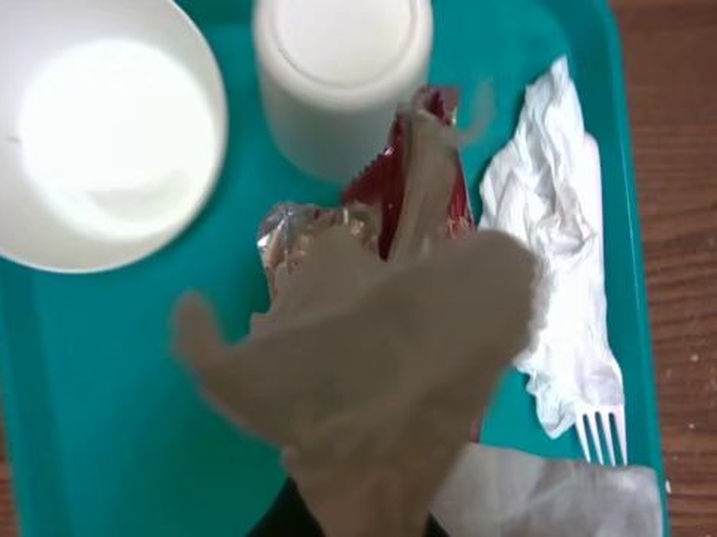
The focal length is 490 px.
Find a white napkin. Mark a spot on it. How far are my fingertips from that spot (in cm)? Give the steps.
Where the fingertips would meet: pixel (346, 441), depth ≈ 9.5 cm
White napkin: pixel (539, 188), depth ≈ 21.5 cm
Ahead = object depth - fingertip depth = 21.5 - 9.5 = 12.0 cm
Right of the fingertips ≈ 8.5 cm
Down from the fingertips ≈ -7.0 cm
Distance = √(ahead² + right² + down²) = √(12.0² + 8.5² + (-7.0)²) = 16.3 cm
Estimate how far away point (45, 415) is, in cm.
23.2
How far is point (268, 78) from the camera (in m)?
0.155
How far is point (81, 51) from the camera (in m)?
0.218
